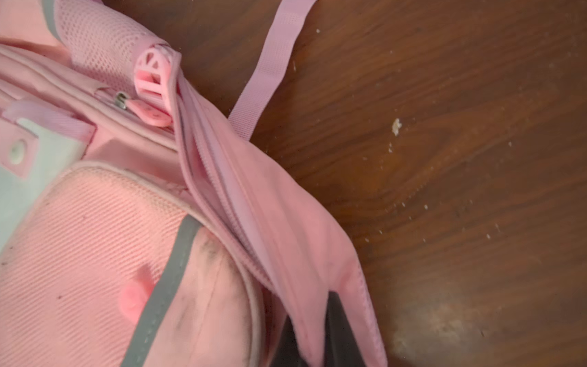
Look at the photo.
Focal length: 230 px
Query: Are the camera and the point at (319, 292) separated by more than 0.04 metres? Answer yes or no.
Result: Yes.
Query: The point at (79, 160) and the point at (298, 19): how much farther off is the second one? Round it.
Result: 0.04 metres.
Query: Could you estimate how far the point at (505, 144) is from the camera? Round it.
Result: 0.15 metres.
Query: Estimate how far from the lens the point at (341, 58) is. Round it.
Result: 0.17 metres.
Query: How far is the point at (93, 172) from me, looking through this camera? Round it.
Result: 0.12 metres.
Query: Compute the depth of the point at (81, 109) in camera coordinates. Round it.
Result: 0.13 metres.
